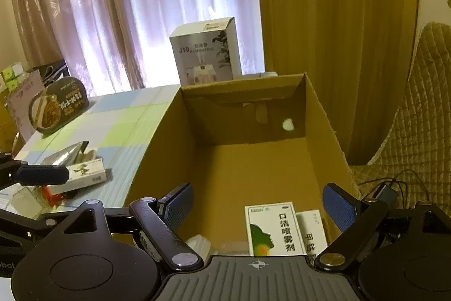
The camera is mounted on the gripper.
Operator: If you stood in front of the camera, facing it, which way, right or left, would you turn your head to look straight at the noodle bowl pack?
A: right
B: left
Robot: A
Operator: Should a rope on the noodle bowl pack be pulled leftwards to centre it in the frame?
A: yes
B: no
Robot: B
